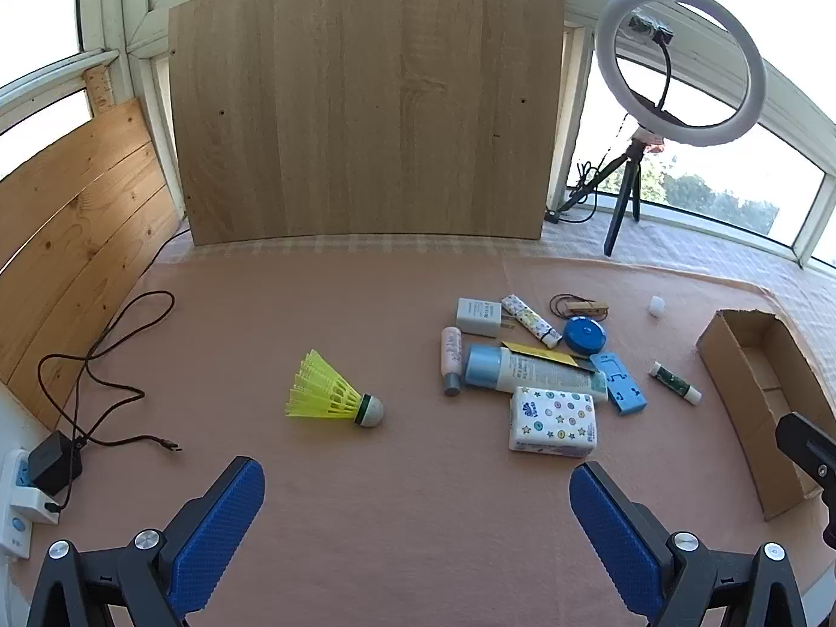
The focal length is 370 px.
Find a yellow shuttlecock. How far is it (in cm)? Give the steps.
Pixel: (334, 393)
Edge pixels: (293, 381), (382, 406)
Size in pixels = √((382 − 293)² + (406 − 381)²) = 92 px
Real size ≈ 7.7 cm
Depth = focal length × real size ÷ size in pixels = 370 × 7.7 ÷ 92 = 31.0 cm
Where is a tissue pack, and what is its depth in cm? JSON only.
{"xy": [554, 422], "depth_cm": 29.0}
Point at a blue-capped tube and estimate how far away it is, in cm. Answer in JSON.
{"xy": [529, 370], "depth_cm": 32.6}
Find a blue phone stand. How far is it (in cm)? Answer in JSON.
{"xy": [620, 383], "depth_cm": 34.2}
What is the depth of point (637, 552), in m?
0.064
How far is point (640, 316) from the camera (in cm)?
42.0
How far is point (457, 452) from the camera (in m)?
0.302
